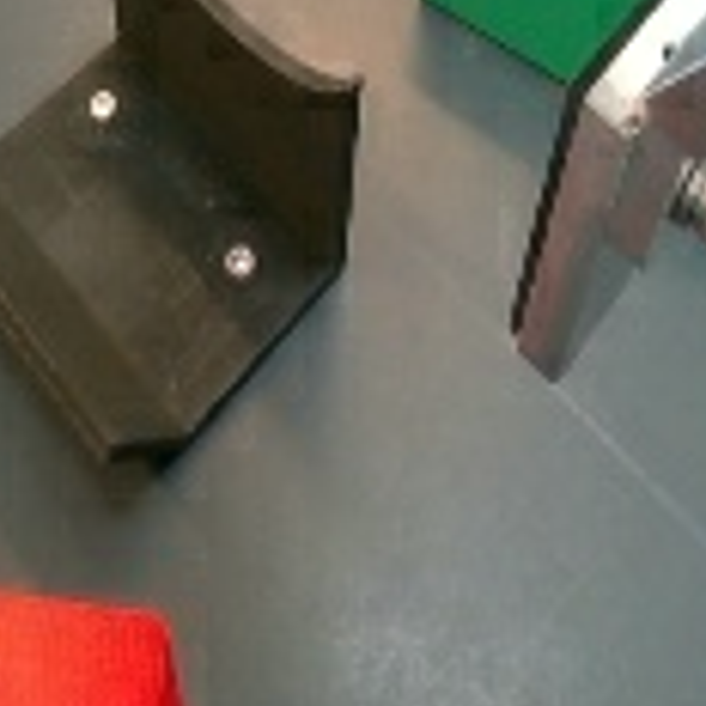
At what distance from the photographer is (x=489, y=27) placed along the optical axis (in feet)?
1.283

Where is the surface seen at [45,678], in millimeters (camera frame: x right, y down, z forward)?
(-59, 46, 180)

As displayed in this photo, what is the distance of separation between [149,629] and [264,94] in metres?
0.164

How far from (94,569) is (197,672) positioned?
41 millimetres

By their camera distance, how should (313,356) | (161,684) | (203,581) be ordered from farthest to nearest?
(313,356)
(203,581)
(161,684)

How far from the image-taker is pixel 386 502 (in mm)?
311

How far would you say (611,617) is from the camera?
30.2 cm

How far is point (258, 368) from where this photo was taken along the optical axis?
0.326 metres

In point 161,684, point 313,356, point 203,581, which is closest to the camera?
point 161,684

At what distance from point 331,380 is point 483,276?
0.065 metres

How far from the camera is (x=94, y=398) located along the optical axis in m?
0.281

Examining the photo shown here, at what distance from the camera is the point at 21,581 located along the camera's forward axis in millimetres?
291

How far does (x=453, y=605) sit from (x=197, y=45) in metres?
0.166

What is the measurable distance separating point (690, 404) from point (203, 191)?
179 mm

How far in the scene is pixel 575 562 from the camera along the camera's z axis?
30.9cm

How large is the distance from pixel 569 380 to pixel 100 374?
6.23 inches

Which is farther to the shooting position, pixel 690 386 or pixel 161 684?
pixel 690 386

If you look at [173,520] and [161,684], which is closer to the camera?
[161,684]

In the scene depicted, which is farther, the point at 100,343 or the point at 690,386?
the point at 690,386

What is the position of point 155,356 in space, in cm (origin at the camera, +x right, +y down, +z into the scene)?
(-6.7, 0.1, 31.7)

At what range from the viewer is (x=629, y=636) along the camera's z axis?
11.84 inches

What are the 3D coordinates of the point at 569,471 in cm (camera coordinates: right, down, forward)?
(7.0, 2.9, 32.1)

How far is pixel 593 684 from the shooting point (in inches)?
11.57
